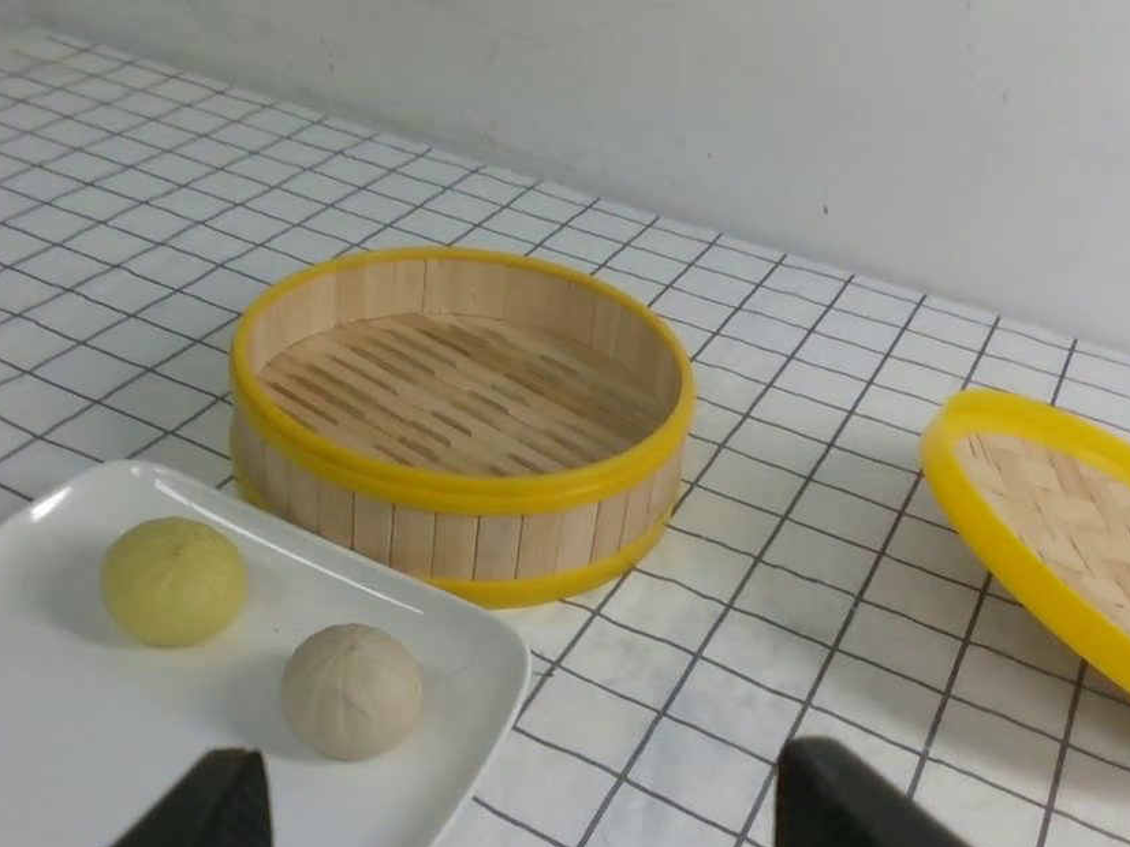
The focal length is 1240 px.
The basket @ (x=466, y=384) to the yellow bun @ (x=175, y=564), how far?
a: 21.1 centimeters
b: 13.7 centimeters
a
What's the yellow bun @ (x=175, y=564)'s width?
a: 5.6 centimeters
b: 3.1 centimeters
a
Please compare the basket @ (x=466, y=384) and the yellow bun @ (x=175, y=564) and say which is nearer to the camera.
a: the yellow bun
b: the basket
a
